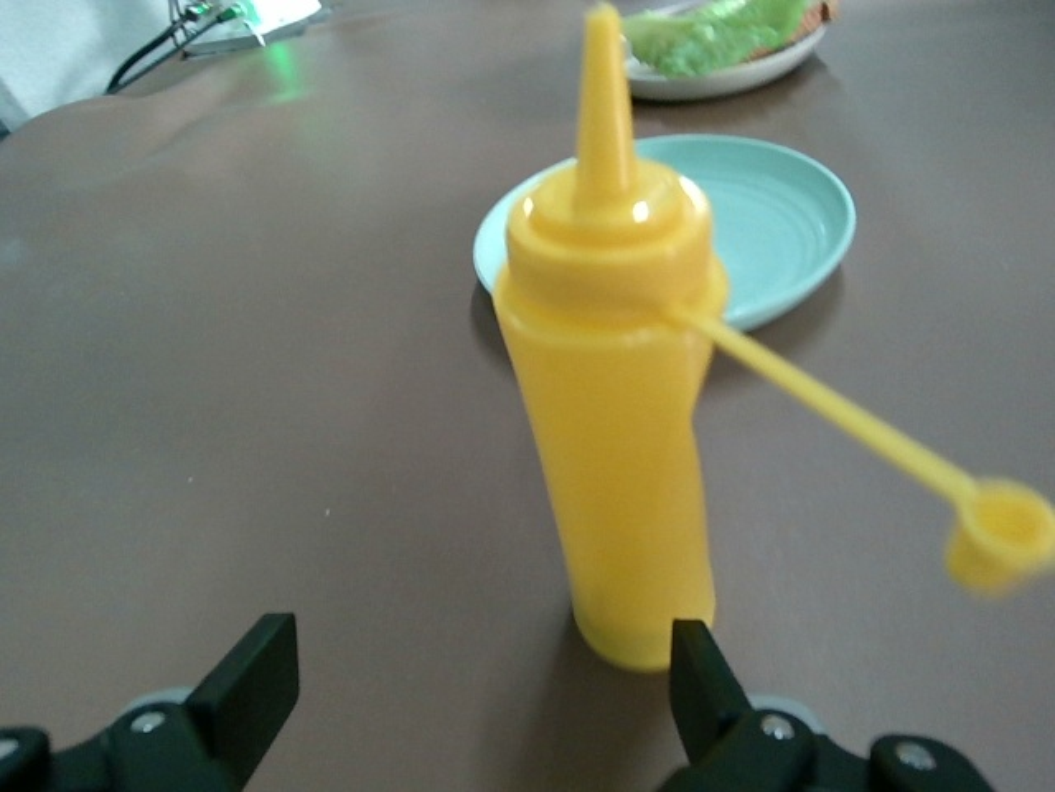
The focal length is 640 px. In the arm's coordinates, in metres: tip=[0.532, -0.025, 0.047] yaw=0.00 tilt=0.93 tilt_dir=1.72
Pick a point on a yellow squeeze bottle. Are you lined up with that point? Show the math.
Yellow squeeze bottle: at (610, 238)
Spot straight below the gripper: (530, 705)
Offset right in the image ≈ 0.044 m
Offset up in the image ≈ 0.017 m
Image right, in the arm's axes = (cos(yaw), sin(yaw)) = (cos(0.00), sin(0.00)) = (1.000, 0.000)
Image up, in the arm's axes = (-sin(yaw), cos(yaw)) = (0.000, 1.000)
Move = offset right * image right + offset up * image up = 0.044 * (1.000, 0.000) + 0.017 * (0.000, 1.000) = (0.044, 0.017) m
Target = tip + move = (0.532, -0.025) + (0.044, 0.017) = (0.576, -0.008) m
Length of the move = sqrt(0.044^2 + 0.017^2) = 0.047 m
Lined up (within 0.02 m)? 0.047 >= 0.02, so no
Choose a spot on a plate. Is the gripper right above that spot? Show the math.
Plate: at (785, 218)
Spot straight below the gripper: (530, 705)
Offset right in the image ≈ 0.146 m
Offset up in the image ≈ 0.238 m
Image right, in the arm's axes = (cos(yaw), sin(yaw)) = (cos(0.00), sin(0.00)) = (1.000, 0.000)
Image up, in the arm's axes = (-sin(yaw), cos(yaw)) = (0.000, 1.000)
Move = offset right * image right + offset up * image up = 0.146 * (1.000, 0.000) + 0.238 * (0.000, 1.000) = (0.146, 0.238) m
Target = tip + move = (0.532, -0.025) + (0.146, 0.238) = (0.678, 0.213) m
Length of the move = sqrt(0.146^2 + 0.238^2) = 0.279 m
Lined up (within 0.02 m)? 0.279 >= 0.02, so no
